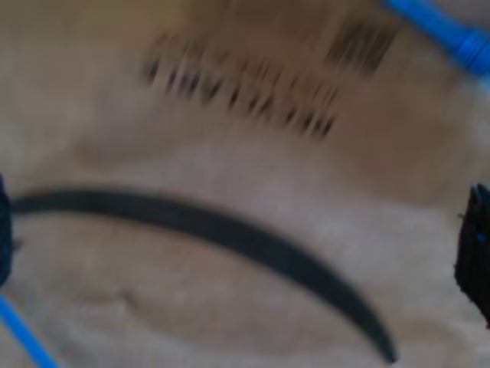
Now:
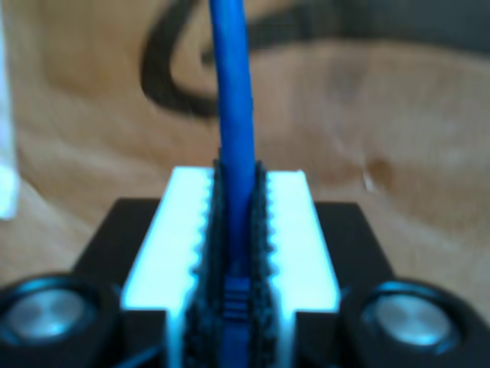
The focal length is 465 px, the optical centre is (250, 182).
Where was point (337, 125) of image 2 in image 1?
[104, 267]
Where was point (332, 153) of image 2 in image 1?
[102, 286]
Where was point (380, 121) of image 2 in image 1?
[138, 269]
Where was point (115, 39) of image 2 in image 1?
out of view
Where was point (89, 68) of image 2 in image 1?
out of view
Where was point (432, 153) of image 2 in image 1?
[175, 294]
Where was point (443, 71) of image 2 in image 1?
[181, 243]
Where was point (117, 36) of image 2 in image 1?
out of view
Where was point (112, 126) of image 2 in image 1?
out of view
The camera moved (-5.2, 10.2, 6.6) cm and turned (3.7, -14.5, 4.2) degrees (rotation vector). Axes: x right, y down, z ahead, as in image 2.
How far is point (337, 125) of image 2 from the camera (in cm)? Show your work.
Same point in image 1: (104, 267)
Lens distortion: small
Corrected for the turn = (104, 267) rotated by (-3.7, 14.5, -4.2) degrees = (232, 300)
Shift in y = 300 - 125 = 175 px
Pixels from centre = 300 - 182 = 118 px
Depth = (focal length * move down - pixels from centre * move ahead) / shift = (465 * 10.2 - 118 * 6.6) / 175 = (4743 - 778.8) / 175 = 3964.2 / 175 = 22.7 cm
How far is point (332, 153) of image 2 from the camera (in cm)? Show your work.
Same point in image 1: (102, 286)
Lens distortion: small
Corrected for the turn = (102, 286) rotated by (-3.7, 14.5, -4.2) degrees = (232, 319)
Shift in y = 319 - 153 = 166 px
Pixels from centre = 319 - 182 = 137 px
Depth = (focal length * move down - pixels from centre * move ahead) / shift = (465 * 10.2 - 137 * 6.6) / 166 = (4743 - 904.2) / 166 = 3838.8 / 166 = 23.1 cm
